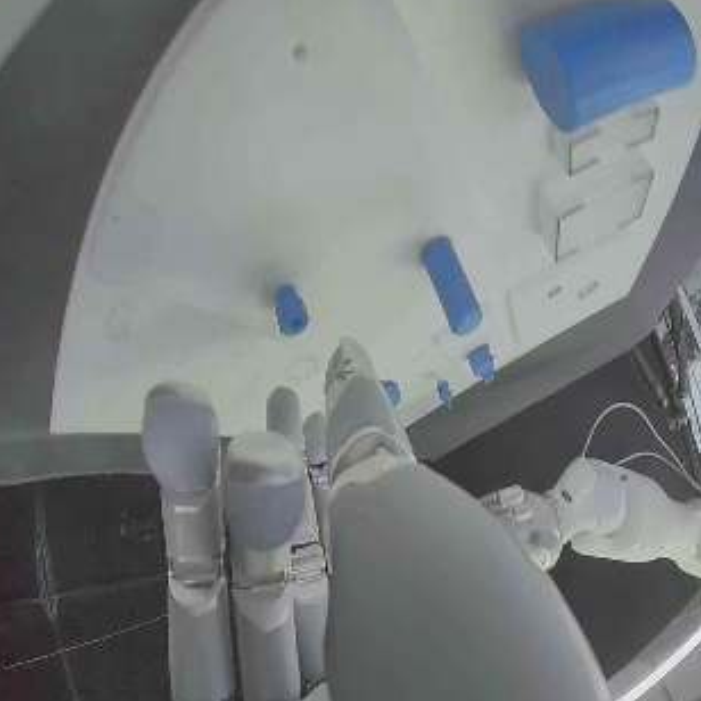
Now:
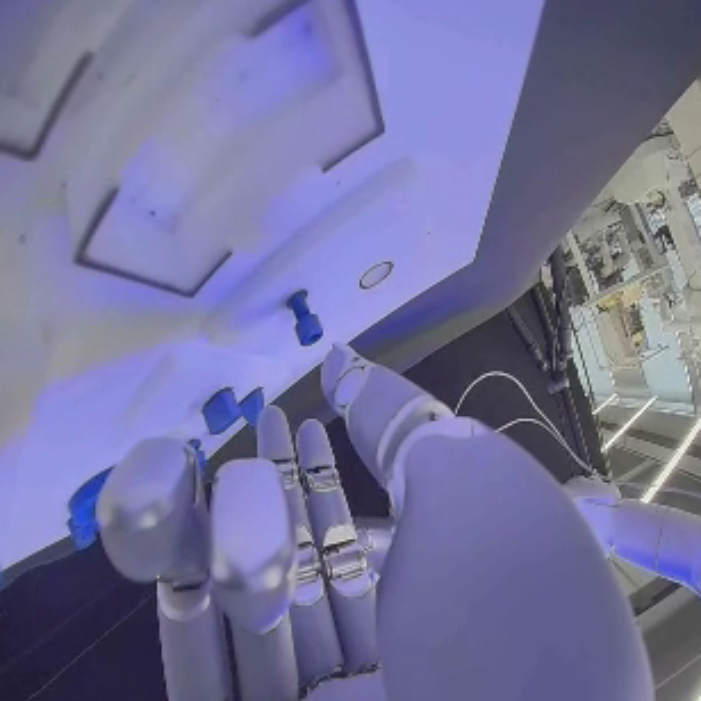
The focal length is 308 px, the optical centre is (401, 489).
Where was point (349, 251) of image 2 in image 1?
[583, 271]
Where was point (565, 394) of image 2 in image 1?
[684, 431]
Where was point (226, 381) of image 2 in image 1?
[490, 339]
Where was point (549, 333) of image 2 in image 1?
[669, 373]
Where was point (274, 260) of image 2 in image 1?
[561, 264]
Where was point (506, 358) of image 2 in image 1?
[632, 394]
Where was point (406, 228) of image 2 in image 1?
[608, 264]
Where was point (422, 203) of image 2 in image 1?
[619, 250]
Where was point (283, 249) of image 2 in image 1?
[567, 259]
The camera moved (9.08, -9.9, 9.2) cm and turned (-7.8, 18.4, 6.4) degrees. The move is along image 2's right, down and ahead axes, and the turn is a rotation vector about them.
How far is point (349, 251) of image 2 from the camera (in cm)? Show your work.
Same point in image 1: (583, 271)
Lens distortion: too large to triangulate
Depth by eye ≈ 13.0 cm
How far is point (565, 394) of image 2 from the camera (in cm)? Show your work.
Same point in image 1: (684, 431)
Lens distortion: too large to triangulate
Depth by eye ≈ 66.3 cm
